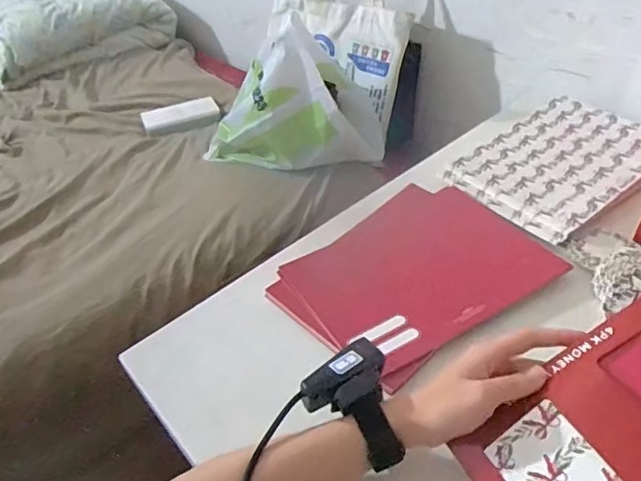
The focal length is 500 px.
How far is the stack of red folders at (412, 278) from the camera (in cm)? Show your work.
Opposite edges: (267, 293), (568, 264)
True size ≈ 33.1 cm
Size in the image = √((568 − 267)² + (293 − 264)²) = 302 px
Distance = focal length × true size / size in the image = 500 × 33.1 / 302 = 54.8 cm
